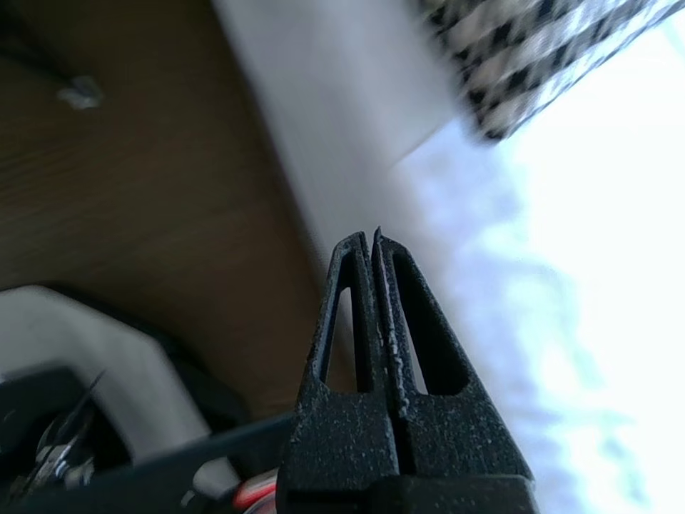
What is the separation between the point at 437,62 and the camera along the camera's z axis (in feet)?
0.755

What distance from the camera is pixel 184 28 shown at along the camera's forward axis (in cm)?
78.7

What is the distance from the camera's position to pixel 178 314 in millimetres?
797

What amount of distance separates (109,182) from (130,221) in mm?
75

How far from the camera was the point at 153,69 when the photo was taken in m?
0.779

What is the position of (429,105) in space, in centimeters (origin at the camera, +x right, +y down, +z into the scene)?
(4.3, -7.7, 23.7)

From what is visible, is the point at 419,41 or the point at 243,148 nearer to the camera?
the point at 419,41

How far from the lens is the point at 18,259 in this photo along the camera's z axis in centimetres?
74.4

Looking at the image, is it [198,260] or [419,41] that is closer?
[419,41]

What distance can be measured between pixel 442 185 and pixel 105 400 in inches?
22.08

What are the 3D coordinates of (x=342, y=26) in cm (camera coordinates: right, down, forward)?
(-0.1, -11.1, 22.3)

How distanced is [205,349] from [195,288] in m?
0.111

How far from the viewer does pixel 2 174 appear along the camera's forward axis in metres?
0.737

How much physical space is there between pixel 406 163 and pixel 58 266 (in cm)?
73.1

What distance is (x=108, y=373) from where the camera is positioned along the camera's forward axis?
0.602 metres

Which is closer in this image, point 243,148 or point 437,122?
point 437,122

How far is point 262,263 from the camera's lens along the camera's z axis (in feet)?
2.696

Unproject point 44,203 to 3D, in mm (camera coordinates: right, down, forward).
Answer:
(-505, -90, 750)

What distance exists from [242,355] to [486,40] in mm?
717

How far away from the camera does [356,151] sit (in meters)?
0.248

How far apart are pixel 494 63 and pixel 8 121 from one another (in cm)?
83.5
